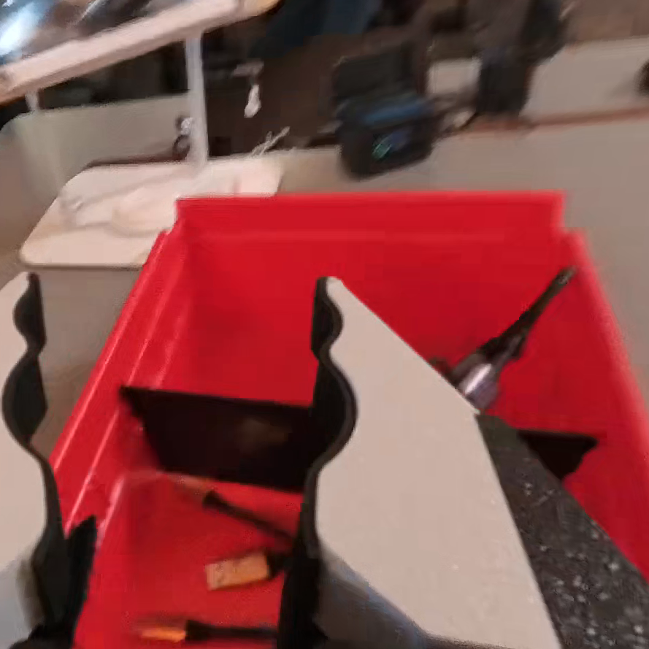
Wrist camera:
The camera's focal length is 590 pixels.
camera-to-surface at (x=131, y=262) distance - 48cm
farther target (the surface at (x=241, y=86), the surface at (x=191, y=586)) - the surface at (x=241, y=86)
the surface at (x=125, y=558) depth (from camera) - 27cm
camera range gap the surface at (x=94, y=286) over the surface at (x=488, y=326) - 7cm
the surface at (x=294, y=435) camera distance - 28cm
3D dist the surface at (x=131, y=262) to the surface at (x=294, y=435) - 27cm
